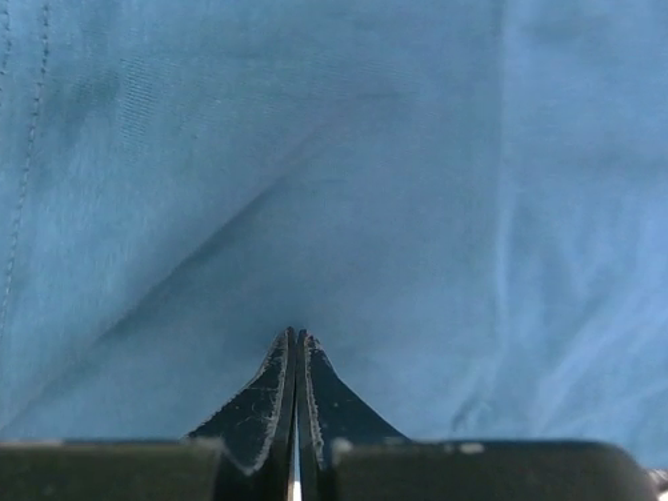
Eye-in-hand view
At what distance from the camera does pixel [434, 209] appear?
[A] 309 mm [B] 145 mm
B
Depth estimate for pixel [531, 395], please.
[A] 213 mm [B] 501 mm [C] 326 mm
A
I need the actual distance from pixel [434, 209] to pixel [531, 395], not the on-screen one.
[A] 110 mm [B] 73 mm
A
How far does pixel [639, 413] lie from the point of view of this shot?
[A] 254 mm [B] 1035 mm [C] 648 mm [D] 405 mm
A
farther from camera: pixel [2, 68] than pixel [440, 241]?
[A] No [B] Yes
A
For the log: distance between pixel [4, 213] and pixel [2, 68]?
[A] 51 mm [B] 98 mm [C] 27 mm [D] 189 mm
C
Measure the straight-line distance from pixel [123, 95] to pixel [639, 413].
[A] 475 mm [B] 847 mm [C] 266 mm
C
